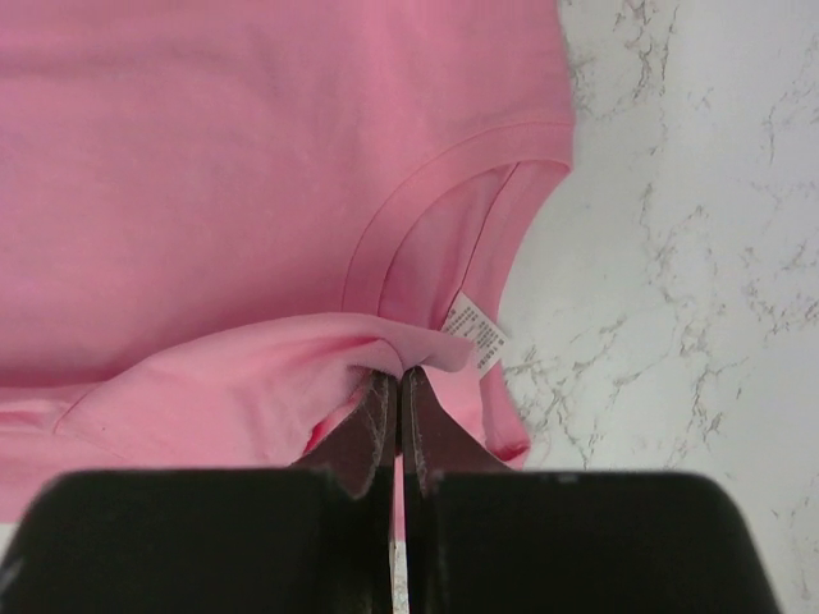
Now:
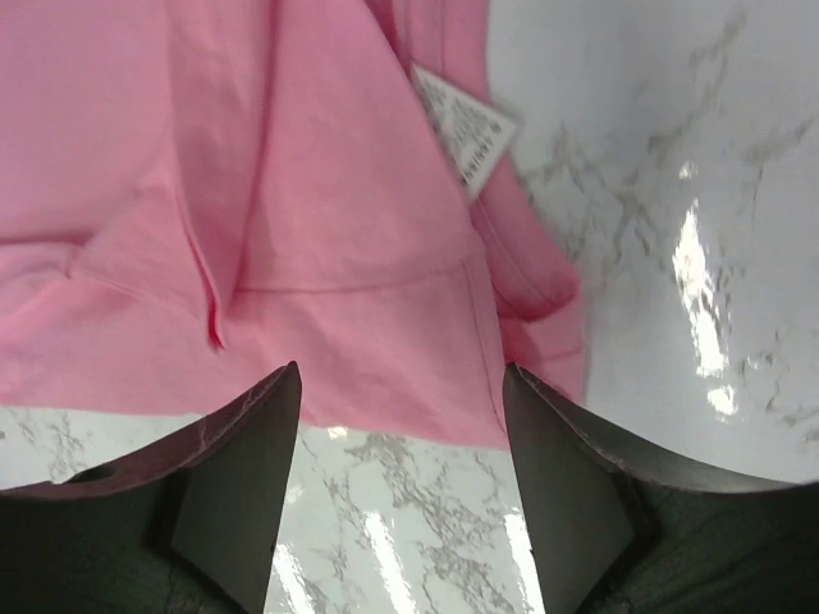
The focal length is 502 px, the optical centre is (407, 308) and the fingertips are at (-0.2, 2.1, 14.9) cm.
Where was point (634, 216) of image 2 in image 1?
[558, 402]
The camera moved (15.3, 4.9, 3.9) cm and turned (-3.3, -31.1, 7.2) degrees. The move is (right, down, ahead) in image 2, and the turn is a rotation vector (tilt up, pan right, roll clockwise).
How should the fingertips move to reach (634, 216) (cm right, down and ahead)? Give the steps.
In image 1: (558, 402)
Lens distortion: small
With the camera's turn undone = (558, 402) rotated by (3.3, 31.1, -7.2) degrees = (972, 355)
Parallax in x = 972 − 634 = 338 px
Pixels from centre = 972 − 407 = 565 px
Depth = (focal length × move right − pixels from centre × move ahead) / parallax = (502 × 15.3 − 565 × 3.9) / 338 = (7680.6 − 2203.5) / 338 = 5477.1 / 338 = 16.2 cm
Right of the camera = (x − centre x) × depth / focal length = (634 − 407) × 16.2 / 502 = 7.3 cm
Down from the camera = (y − centre y) × depth / focal length = (216 − 308) × 16.2 / 502 = -3.0 cm
From the fingertips = (right, down, depth) − fingertips = (7.3, -3.0, 16.2) − (-0.2, 2.1, 14.9) = (7.5, -5.1, 1.3) cm
Would closing now pinch that exact spot? no
